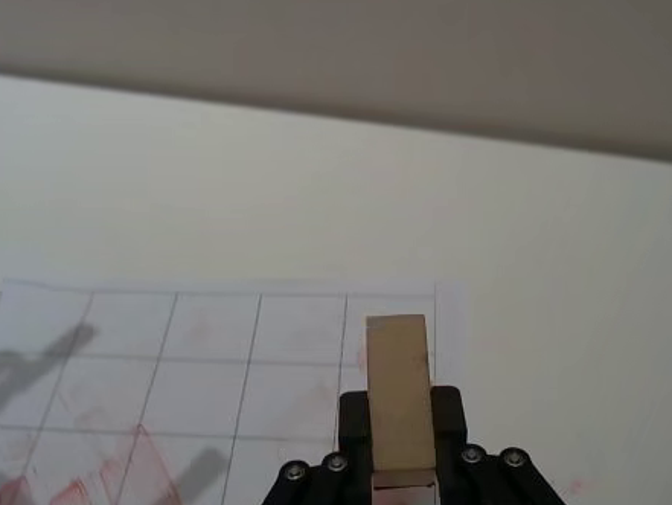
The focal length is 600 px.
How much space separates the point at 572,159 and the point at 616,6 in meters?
0.07

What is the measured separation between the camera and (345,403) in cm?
17.0

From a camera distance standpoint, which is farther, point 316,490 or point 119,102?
point 119,102

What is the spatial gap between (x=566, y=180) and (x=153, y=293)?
20.4 centimetres

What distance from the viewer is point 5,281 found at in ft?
0.95

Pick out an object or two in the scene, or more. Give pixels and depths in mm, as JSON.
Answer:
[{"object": "stamp", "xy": [400, 392], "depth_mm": 170}]

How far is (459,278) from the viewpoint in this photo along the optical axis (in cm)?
27.0

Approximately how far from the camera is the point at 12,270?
0.955 feet

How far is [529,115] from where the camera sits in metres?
0.33

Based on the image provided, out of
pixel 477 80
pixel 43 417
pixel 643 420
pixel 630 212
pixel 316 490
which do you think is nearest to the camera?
pixel 316 490

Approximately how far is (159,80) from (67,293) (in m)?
0.16

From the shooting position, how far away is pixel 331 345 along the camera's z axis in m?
0.26

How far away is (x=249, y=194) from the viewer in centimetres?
30.1

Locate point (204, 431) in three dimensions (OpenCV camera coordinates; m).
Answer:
(-0.052, 0.072, 0.246)

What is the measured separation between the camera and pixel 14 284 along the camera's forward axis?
11.32 inches

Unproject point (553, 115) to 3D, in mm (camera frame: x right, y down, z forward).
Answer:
(120, -76, 322)

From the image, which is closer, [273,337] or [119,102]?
[273,337]
